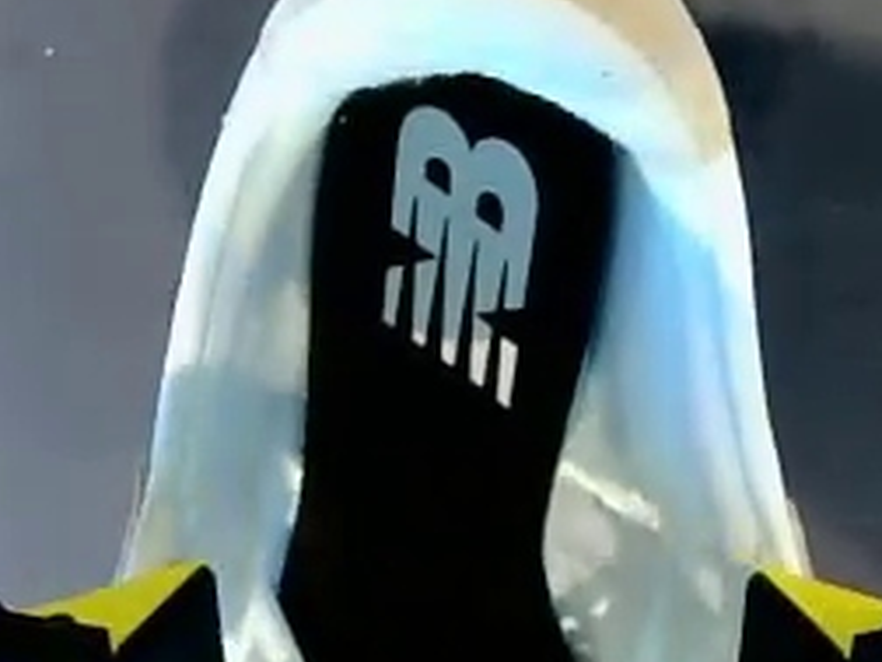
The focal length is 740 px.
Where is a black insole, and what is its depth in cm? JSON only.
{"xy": [463, 218], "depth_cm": 14.4}
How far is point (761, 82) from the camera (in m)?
0.178
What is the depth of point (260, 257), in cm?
11.5
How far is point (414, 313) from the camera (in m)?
0.149
